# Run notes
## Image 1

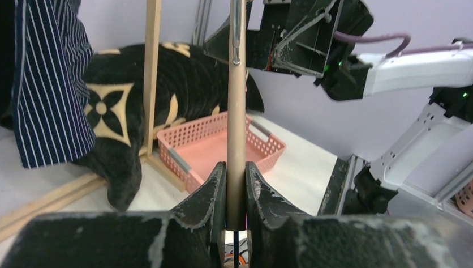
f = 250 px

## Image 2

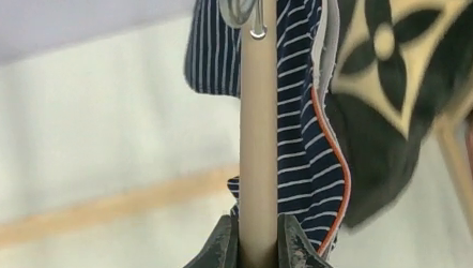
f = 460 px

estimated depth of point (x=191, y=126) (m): 0.595
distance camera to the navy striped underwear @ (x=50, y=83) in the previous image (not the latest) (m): 0.250
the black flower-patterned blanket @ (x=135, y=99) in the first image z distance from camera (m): 0.501
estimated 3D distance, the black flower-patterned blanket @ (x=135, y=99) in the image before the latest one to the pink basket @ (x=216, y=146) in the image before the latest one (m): 0.296
